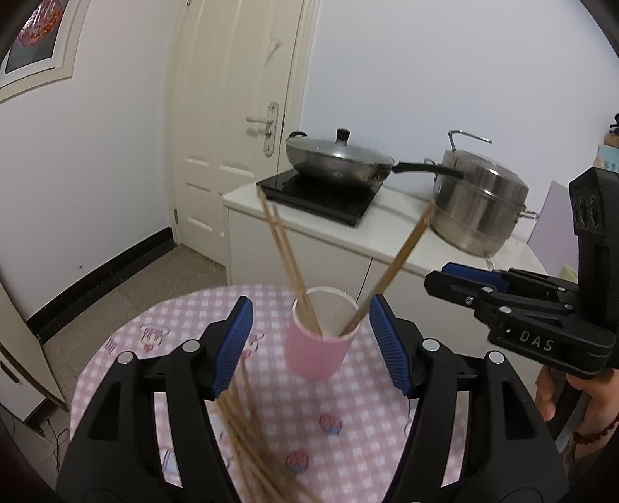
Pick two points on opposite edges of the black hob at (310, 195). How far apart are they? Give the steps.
True size ≈ 27.6 cm
Edges: (257, 183), (367, 209)
Size in the image = √((367 − 257)² + (209 − 183)²) = 113 px
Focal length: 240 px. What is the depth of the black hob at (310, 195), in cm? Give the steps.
Distance = focal length × true size / size in the image = 240 × 27.6 / 113 = 58.6 cm
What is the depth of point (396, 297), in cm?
50.1
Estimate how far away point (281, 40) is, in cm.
76.4
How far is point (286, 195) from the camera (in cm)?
56.3
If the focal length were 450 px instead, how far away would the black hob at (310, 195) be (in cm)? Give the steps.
Distance = focal length × true size / size in the image = 450 × 27.6 / 113 = 109.9 cm
